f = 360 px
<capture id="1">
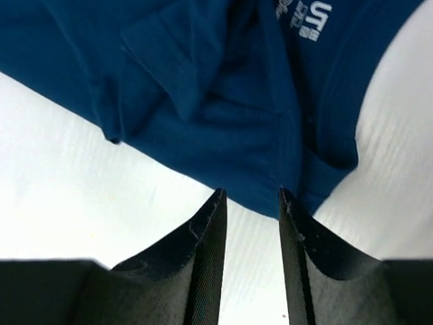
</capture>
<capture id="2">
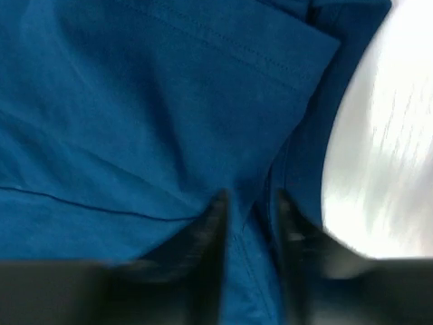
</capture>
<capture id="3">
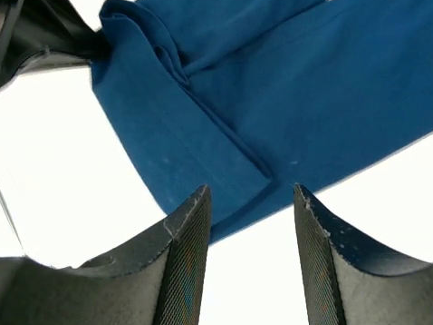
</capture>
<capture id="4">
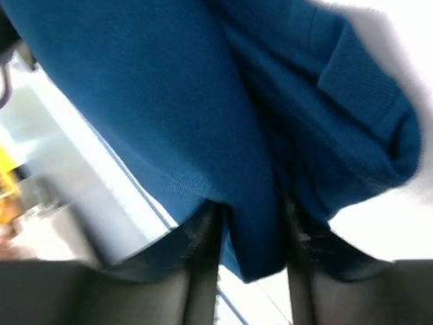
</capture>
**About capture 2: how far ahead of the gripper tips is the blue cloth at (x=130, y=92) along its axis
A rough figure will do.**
Close to 0.04 metres.

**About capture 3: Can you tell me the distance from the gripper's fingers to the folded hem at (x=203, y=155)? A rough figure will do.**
The fingertips are 0.09 metres from the folded hem at (x=203, y=155).

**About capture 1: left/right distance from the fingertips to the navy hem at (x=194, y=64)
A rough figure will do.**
Should be 0.03 metres to the left.

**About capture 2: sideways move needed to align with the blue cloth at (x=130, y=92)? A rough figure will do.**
Maybe 0.05 metres to the left.

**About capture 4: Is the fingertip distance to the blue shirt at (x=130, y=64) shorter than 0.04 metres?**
no

